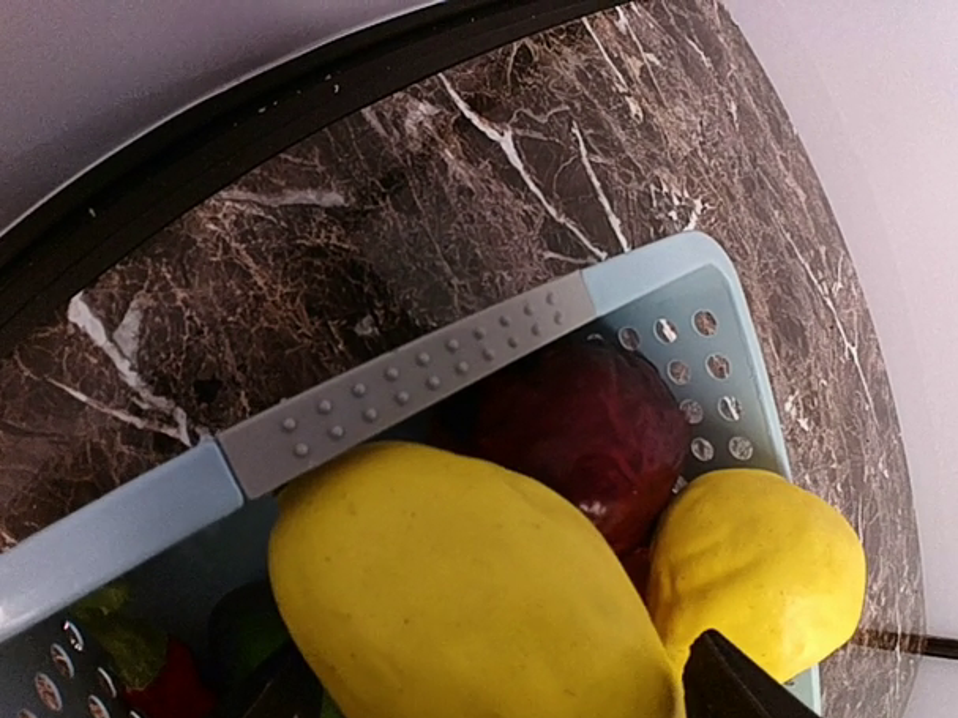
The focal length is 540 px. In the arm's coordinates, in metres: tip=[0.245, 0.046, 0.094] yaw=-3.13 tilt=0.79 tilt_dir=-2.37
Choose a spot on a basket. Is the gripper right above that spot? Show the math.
Basket: at (682, 319)
Where the gripper would land: (504, 667)
Gap right in the picture ~ 0.087 m
Gap up in the picture ~ 0.079 m
Picture right, in the arm's axes = (cos(yaw), sin(yaw)) = (cos(-3.13), sin(-3.13)) = (-1.000, -0.012)
Picture up, in the arm's axes = (-sin(yaw), cos(yaw)) = (0.012, -1.000)
Move = gap right * picture right + gap up * picture up = 0.087 * (-1.000, -0.012) + 0.079 * (0.012, -1.000) = (-0.086, -0.080) m
Goal = tip + move = (0.245, 0.046) + (-0.086, -0.080) = (0.159, -0.034) m
Length of the move = sqrt((-0.086)**2 + (-0.080)**2) = 0.117 m
Lined up (within 0.02 m)? 0.117 >= 0.02, so no
